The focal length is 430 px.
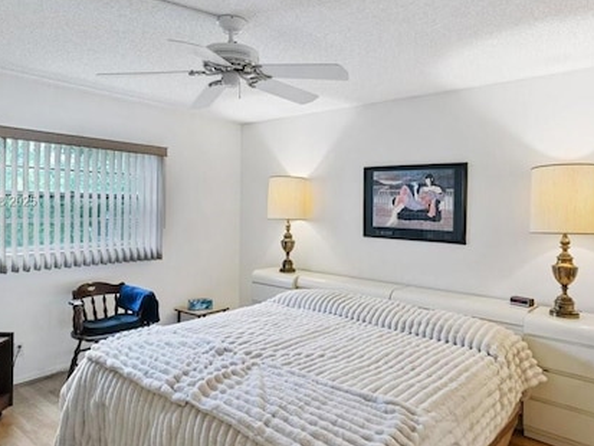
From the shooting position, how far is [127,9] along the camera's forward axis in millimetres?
2118

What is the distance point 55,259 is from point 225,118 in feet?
7.06

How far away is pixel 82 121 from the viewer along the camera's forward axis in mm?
3674

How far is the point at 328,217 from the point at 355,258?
0.49m

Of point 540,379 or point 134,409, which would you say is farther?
point 540,379

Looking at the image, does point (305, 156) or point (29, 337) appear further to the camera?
point (305, 156)

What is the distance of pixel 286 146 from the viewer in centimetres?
458

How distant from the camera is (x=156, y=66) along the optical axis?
2973 millimetres

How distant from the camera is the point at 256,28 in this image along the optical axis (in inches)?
90.0

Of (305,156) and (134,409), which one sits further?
(305,156)

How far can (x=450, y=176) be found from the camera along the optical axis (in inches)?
133

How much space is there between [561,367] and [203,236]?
342 centimetres

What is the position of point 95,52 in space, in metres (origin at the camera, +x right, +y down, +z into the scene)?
(-1.26, -1.08, 2.74)

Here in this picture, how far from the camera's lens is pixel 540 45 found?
2.39 meters

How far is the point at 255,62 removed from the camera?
2104 millimetres

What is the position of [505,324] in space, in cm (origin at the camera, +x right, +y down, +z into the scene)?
(135, 65, 278)

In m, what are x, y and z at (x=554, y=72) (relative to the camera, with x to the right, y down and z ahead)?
(1.76, -1.03, 2.85)

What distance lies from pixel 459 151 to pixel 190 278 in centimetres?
291

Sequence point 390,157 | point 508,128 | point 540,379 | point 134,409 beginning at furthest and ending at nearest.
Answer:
point 390,157, point 508,128, point 540,379, point 134,409

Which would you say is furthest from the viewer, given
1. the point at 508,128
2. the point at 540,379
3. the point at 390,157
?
the point at 390,157

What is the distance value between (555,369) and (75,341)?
3595mm

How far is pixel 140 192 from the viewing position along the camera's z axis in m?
4.08

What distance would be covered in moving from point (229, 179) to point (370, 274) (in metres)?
1.98
